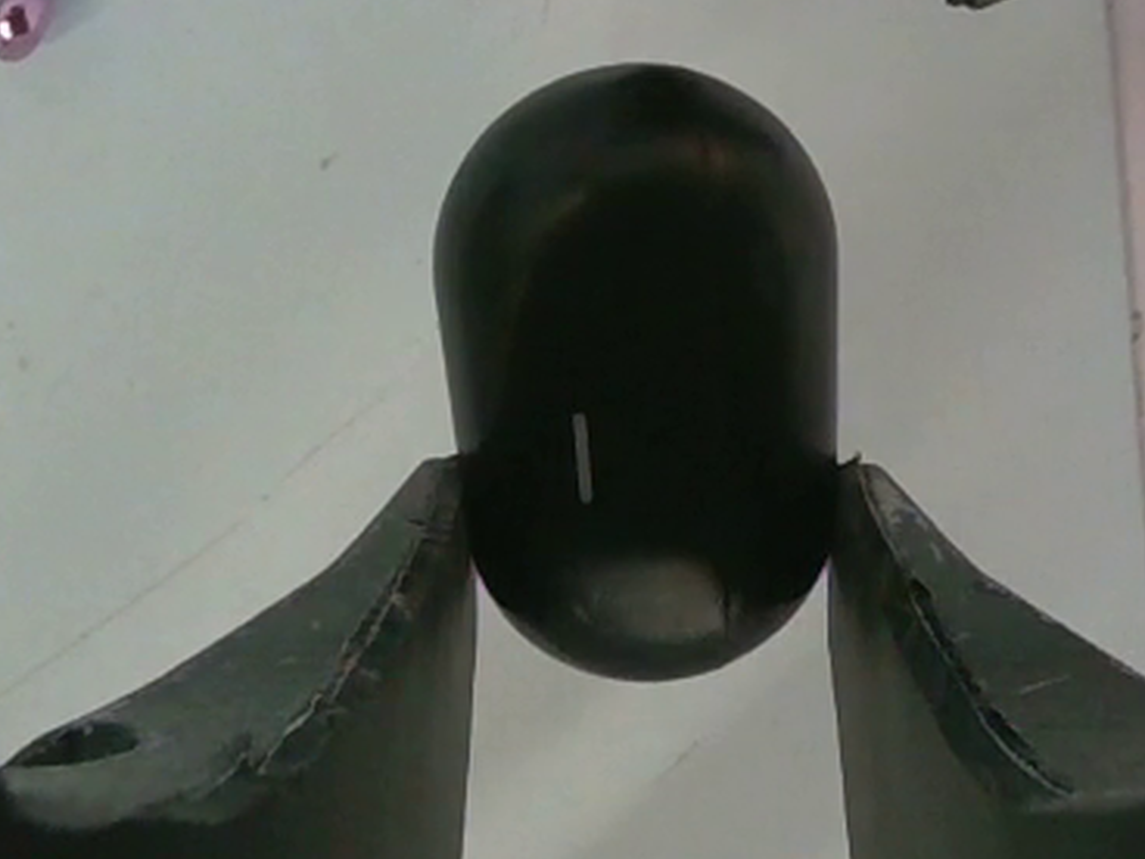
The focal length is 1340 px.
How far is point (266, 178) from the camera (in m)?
0.341
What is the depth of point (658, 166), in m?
0.120
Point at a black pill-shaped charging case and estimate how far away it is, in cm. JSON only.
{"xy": [642, 331], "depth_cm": 12.4}
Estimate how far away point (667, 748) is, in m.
0.498
